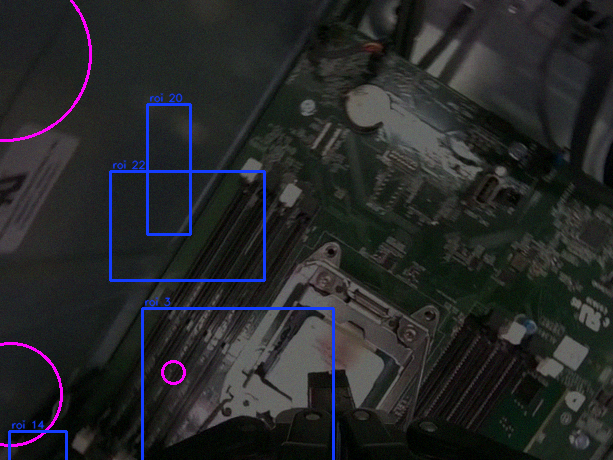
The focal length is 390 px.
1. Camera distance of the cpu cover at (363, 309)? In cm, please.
17.9 centimetres.
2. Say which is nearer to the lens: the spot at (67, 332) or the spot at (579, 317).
The spot at (67, 332).
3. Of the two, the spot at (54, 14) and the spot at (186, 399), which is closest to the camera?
The spot at (54, 14).
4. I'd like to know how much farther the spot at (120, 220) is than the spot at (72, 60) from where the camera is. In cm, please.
5.3 centimetres.
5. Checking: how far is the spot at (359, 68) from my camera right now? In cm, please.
18.4 centimetres.
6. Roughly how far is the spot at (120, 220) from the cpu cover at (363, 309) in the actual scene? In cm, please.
11.0 centimetres.
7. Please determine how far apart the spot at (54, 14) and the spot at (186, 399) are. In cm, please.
17.3 centimetres.
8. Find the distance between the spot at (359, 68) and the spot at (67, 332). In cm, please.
16.6 centimetres.
